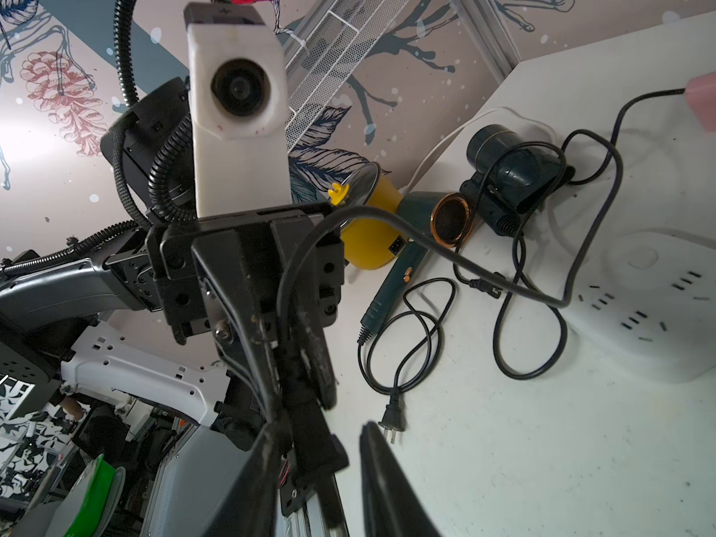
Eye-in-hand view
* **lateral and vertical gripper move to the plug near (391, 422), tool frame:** Right: 8.6 centimeters, then down: 23.4 centimeters
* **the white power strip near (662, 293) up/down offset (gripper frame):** Down: 3.3 centimeters
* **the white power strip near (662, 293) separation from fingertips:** 29.5 centimeters
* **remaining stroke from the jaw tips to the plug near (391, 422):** 18.6 centimeters
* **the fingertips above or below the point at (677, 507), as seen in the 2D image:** Above
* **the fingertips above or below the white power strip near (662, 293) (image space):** Below
